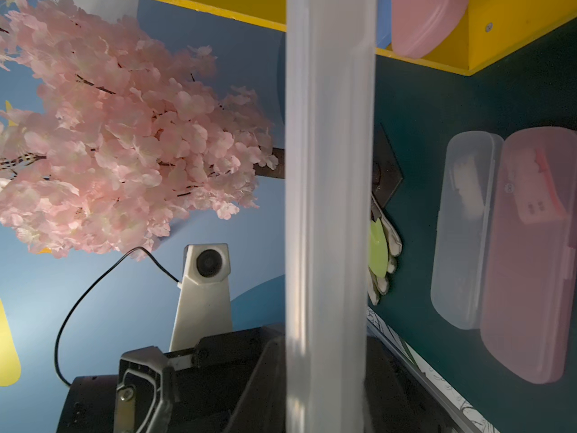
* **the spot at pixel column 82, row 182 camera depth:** 357 mm
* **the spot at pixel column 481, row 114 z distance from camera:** 345 mm
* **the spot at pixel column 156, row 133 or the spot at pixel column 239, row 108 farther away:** the spot at pixel column 239, row 108
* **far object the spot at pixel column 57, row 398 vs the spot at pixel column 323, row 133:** the spot at pixel column 57, row 398
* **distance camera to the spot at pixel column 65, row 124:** 342 mm
